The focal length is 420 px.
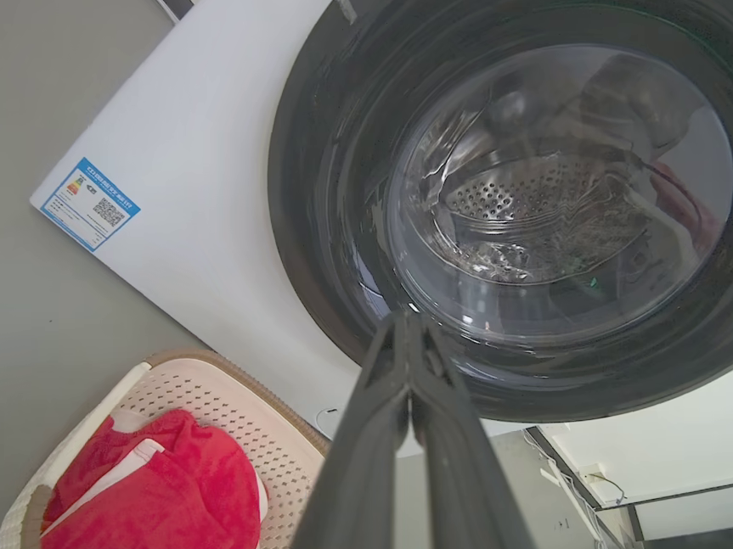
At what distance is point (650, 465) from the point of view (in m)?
1.28

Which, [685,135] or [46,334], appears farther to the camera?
[46,334]

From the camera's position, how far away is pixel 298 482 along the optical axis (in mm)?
487

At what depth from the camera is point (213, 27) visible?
0.31 m

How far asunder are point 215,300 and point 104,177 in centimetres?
16.5

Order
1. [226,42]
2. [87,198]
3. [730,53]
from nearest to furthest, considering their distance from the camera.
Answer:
[730,53]
[226,42]
[87,198]

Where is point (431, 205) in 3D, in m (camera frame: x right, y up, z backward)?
(0.062, 0.066, -0.391)

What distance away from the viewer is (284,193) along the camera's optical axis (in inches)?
14.00

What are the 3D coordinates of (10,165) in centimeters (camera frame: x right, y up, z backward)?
(-39.7, 12.3, -48.8)

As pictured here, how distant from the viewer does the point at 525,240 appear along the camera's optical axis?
409 mm

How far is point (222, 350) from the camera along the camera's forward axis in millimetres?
551

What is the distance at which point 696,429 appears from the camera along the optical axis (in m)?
1.12

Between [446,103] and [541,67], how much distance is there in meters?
0.07

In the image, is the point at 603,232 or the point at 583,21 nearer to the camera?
the point at 583,21

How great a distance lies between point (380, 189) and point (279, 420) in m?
0.27

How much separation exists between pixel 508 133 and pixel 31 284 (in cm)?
49.5

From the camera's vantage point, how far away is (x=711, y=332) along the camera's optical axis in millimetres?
345

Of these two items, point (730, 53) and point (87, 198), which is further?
point (87, 198)

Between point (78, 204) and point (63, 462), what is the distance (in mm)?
264

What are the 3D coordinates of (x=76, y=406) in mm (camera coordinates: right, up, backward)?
(-289, -133, -442)

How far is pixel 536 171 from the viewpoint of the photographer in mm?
353

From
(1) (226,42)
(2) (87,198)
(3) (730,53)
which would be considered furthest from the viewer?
(2) (87,198)

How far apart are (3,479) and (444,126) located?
18.96 inches
